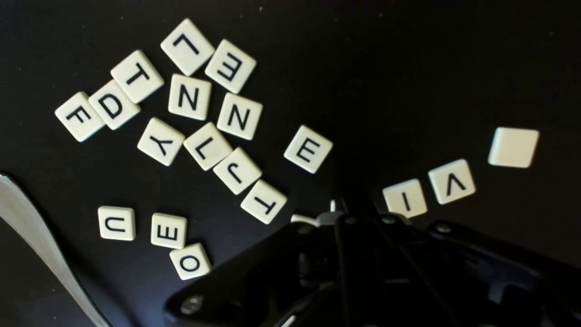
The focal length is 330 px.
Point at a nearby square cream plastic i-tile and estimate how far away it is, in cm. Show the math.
Position in the image: (405, 198)
Edge pixels: (386, 206), (423, 194)
Size in the image = √((423 - 386)² + (206 - 194)²) = 39 px
True size ≈ 2.0 cm
Depth = focal length × true size / size in the image = 330 × 2.0 / 39 = 16.9 cm
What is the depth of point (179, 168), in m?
0.18
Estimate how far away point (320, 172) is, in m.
0.17
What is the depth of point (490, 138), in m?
0.16
